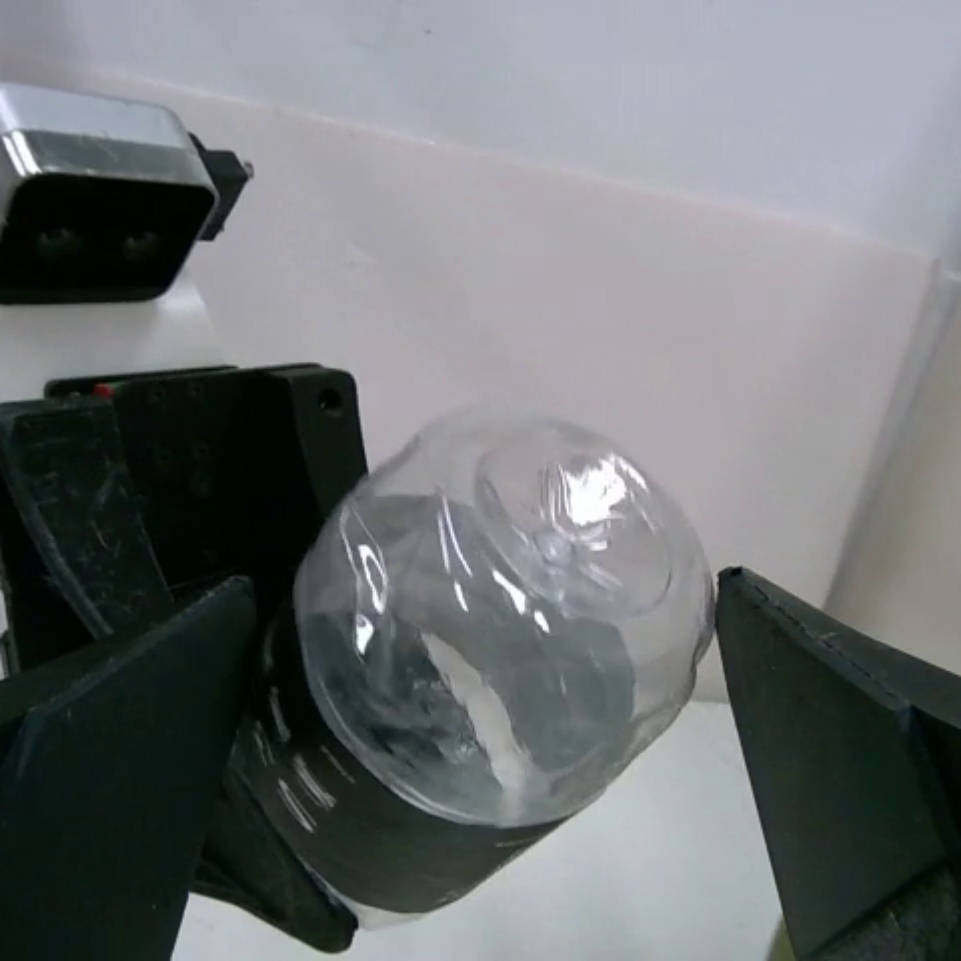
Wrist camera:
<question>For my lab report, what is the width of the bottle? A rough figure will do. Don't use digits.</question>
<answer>six centimetres</answer>
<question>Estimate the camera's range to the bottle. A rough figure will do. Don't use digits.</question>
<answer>eleven centimetres</answer>
